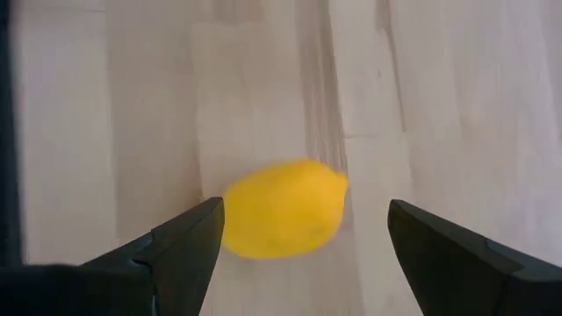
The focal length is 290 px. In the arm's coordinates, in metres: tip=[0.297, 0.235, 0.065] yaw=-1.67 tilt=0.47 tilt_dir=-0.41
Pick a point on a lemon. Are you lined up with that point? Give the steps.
Lemon: at (283, 209)
Going straight down, the gripper lands at: (295, 202)
Gap right in the picture ≈ -0.007 m
Gap up in the picture ≈ -0.004 m
Picture right, in the arm's axes = (cos(yaw), sin(yaw)) = (cos(-1.67), sin(-1.67)) = (-0.099, -0.995)
Picture up, in the arm's axes = (-sin(yaw), cos(yaw)) = (0.995, -0.099)
Move = gap right * picture right + gap up * picture up = -0.007 * (-0.099, -0.995) + (-0.004) * (0.995, -0.099) = (-0.003, 0.007) m
New position = tip + move = (0.297, 0.235) + (-0.003, 0.007) = (0.294, 0.242) m
Distance to move = sqrt((-0.003)^2 + 0.007^2) = 0.008 m
Lined up (within 0.02 m)? 0.008 < 0.02, so yes
